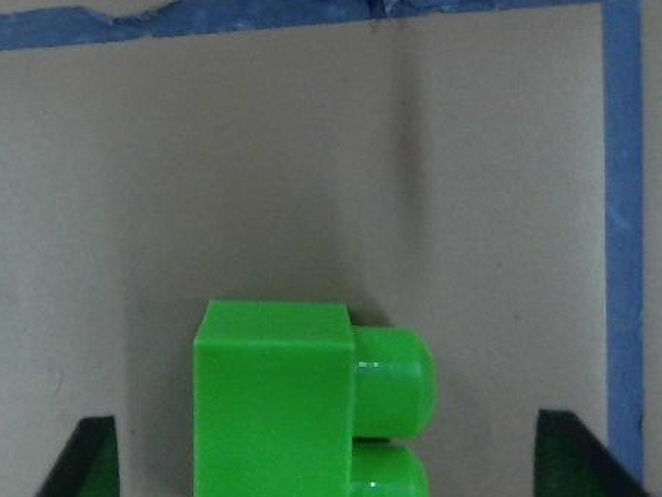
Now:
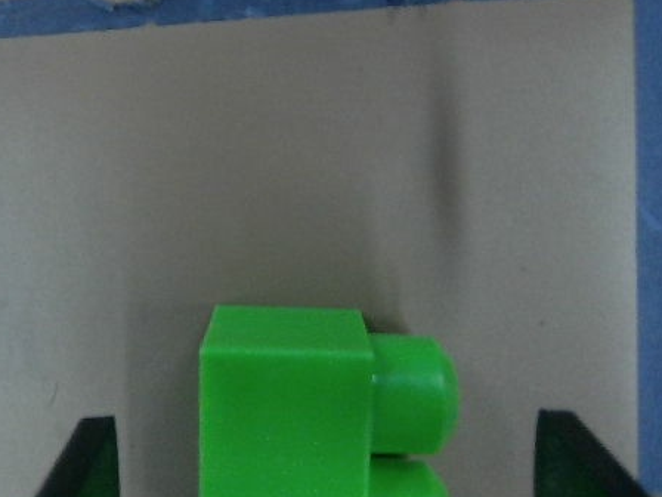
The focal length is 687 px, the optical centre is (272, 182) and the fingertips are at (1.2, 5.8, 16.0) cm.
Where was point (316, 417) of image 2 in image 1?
[301, 404]
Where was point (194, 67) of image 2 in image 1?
[189, 77]
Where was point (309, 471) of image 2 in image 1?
[295, 454]
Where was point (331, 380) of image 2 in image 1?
[315, 370]
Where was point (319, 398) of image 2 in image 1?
[305, 386]
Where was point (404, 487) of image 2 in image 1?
[384, 469]
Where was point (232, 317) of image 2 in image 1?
[225, 311]
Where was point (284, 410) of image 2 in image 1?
[272, 398]
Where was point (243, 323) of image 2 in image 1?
[234, 316]
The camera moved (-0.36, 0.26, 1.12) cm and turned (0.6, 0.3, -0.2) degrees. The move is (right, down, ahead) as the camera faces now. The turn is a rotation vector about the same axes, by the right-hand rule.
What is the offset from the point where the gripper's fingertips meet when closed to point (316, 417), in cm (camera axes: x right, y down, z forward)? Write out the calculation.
Match in image 1: (301, 404)
Lens distortion: small
Without the rotation = (301, 404) rotated by (-0.6, -0.3, 0.2) degrees = (297, 412)
Parallax in x = 297 − 316 = -19 px
Pixels from centre = 297 − 272 = 25 px
Depth = (focal length × move right − pixels from centre × move ahead) / parallax = (687 × (-0.36) − 25 × 1.12) / (-19) = (-247.32 − 28) / (-19) = -275.32 / (-19) = 14.5 cm
Right of the camera = (x − centre x) × depth / focal length = (316 − 272) × 14.5 / 687 = 0.9 cm
Down from the camera = (y − centre y) × depth / focal length = (417 − 182) × 14.5 / 687 = 5.0 cm
From the fingertips = (right, down, depth) − fingertips = (0.9, 5.0, 14.5) − (1.2, 5.8, 16.0) = (-0.3, -0.8, -1.5) cm
If I closed now, would that point be between the fingertips? yes
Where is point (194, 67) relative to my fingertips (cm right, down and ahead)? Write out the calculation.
Match in image 1: (189, 77)
Lens distortion: small
Without the rotation = (189, 77) rotated by (-0.6, -0.3, 0.2) degrees = (186, 84)
Parallax in y = 84 − 67 = 17 px
Pixels from centre = 84 − 182 = -98 px
Depth = (focal length × move down − pixels from centre × move ahead) / parallax = (687 × 0.26 − (-98) × 1.12) / 17 = (178.62 − (-109.76)) / 17 = 288.38 / 17 = 17.0 cm
Right of the camera = (x − centre x) × depth / focal length = (194 − 272) × 17.0 / 687 = -1.9 cm
Down from the camera = (y − centre y) × depth / focal length = (67 − 182) × 17.0 / 687 = -2.8 cm
From the fingertips = (right, down, depth) − fingertips = (-1.9, -2.8, 17.0) − (1.2, 5.8, 16.0) = (-3.1, -8.6, 1.0) cm
If I closed now, would that point be between the fingertips? no
